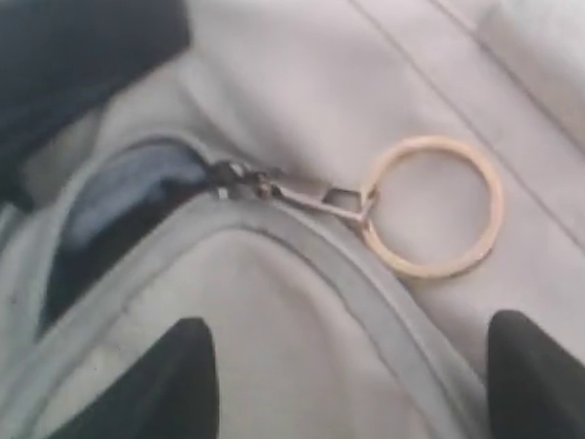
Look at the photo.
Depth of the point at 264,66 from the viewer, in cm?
16.2 centimetres

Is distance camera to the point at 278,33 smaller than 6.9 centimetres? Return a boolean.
false

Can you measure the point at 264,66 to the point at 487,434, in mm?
96 millimetres

